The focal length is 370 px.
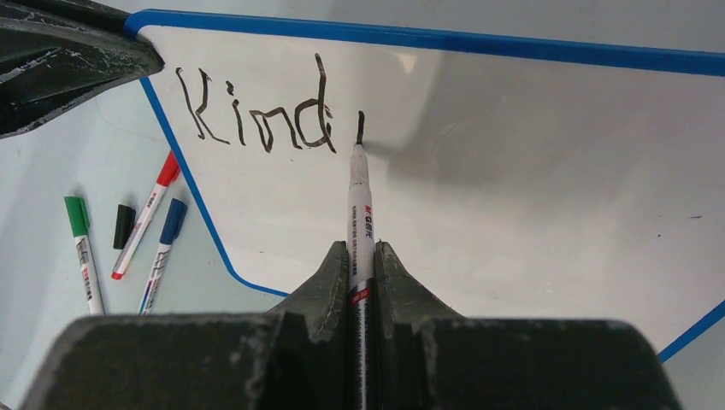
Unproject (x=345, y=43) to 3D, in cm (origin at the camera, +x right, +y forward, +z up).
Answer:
(-0.8, 14.5, 6.4)

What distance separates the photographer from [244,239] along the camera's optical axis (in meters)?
0.256

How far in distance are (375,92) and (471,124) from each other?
43 millimetres

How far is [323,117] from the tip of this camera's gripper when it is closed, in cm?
6.5

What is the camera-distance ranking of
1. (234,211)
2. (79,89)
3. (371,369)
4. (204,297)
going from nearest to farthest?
(371,369) < (79,89) < (234,211) < (204,297)

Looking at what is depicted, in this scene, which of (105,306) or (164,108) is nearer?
(164,108)

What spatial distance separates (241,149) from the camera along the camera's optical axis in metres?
0.199

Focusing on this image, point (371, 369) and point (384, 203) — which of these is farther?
point (384, 203)

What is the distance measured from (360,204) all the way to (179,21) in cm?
11.1

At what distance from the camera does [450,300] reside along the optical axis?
242mm

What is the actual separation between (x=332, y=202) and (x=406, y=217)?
0.043m

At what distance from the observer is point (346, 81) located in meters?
0.156

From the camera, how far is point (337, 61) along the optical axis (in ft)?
0.493

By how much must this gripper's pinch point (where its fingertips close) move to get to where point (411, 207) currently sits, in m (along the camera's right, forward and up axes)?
(0.025, 0.045, 0.016)

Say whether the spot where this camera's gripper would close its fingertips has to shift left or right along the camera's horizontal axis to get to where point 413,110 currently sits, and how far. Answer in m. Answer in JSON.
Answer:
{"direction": "right", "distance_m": 0.021}

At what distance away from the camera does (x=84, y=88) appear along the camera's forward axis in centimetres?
17.3

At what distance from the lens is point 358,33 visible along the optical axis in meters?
0.140

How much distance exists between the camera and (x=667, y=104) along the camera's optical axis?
12.9cm

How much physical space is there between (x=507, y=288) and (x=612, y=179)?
9.0 centimetres

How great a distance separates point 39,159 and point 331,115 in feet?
1.271

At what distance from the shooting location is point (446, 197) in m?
0.185

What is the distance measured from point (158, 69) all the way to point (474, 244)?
0.182 metres

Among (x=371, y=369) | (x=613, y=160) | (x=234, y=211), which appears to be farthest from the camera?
(x=234, y=211)

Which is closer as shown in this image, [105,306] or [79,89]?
[79,89]

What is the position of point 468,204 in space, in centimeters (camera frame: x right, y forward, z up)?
(5.1, 18.4, 0.1)

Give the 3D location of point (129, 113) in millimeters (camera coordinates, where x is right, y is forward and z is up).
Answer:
(-234, 362, 93)

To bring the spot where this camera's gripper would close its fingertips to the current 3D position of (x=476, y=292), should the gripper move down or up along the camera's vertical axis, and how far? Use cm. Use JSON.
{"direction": "down", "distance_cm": 3.7}
